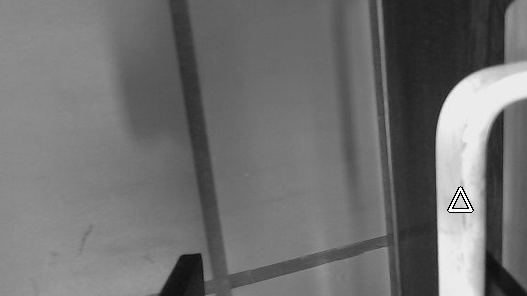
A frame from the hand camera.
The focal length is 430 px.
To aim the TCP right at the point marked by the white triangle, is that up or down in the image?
up
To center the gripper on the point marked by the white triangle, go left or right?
right
